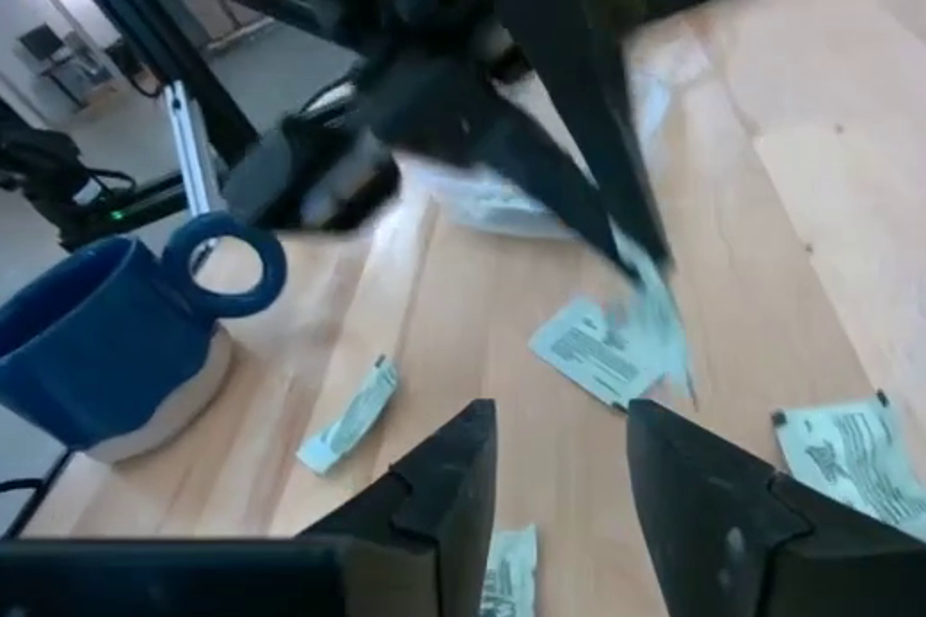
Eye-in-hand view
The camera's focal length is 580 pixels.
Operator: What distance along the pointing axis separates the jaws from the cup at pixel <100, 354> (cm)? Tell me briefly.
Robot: The cup at pixel <100, 354> is 16.1 cm ahead.
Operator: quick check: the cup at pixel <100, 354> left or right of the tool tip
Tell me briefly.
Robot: From what I can see, left.
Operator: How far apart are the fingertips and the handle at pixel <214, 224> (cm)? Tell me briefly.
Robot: 27.7 cm, roughly.
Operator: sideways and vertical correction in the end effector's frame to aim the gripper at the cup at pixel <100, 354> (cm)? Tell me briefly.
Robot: The gripper should go 20.9 cm left and 5.7 cm down.
